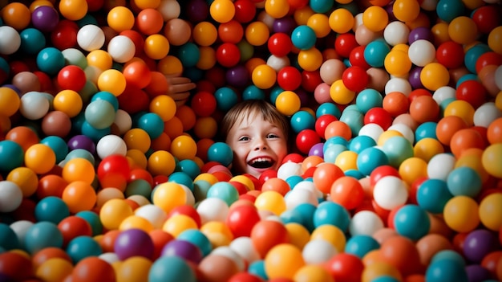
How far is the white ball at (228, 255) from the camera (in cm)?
130.5
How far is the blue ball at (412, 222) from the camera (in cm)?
140.2
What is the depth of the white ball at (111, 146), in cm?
185.3
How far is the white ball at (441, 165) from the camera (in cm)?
157.4
